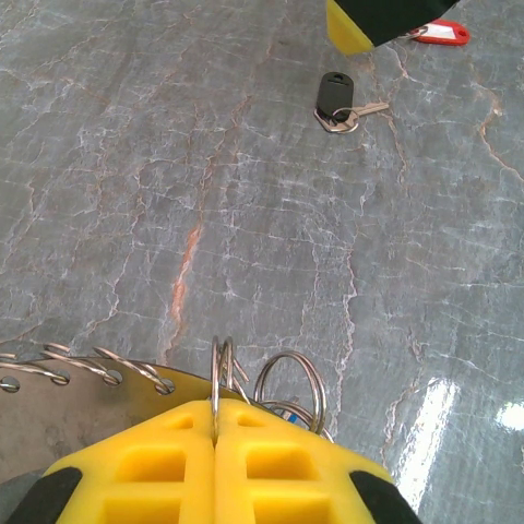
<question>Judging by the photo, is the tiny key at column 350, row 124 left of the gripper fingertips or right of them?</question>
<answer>right</answer>
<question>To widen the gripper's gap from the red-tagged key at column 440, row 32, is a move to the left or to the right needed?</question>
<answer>left</answer>
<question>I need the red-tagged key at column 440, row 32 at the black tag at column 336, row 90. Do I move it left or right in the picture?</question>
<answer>left</answer>
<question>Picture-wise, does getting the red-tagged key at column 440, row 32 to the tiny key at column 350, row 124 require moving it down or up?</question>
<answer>down</answer>
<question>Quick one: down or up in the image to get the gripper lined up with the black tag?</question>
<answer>up</answer>
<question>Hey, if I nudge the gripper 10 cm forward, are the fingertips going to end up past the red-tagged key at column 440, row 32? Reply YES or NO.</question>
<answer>NO</answer>
